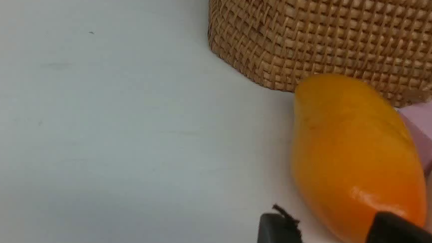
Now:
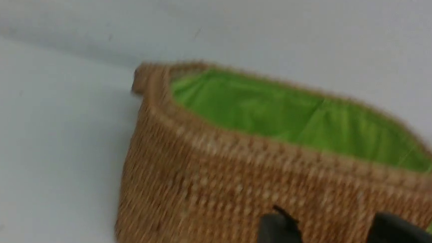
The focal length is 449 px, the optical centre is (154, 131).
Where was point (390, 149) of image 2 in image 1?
out of view
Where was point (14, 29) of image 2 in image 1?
out of view
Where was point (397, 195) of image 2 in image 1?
out of view
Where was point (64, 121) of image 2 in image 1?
out of view
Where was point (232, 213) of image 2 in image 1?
[349, 8]
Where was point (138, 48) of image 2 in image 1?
out of view
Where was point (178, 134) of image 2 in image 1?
out of view
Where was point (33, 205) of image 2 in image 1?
[121, 12]
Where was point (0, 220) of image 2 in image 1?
[90, 26]
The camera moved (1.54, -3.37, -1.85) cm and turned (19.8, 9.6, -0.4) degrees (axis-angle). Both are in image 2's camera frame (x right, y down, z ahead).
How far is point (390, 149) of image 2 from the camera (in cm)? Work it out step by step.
Match in image 1: out of view, so can't triangulate
Depth by eye: about 44.0 cm
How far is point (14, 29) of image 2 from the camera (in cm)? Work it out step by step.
Match in image 1: out of view, so can't triangulate
Depth by eye: about 79.6 cm
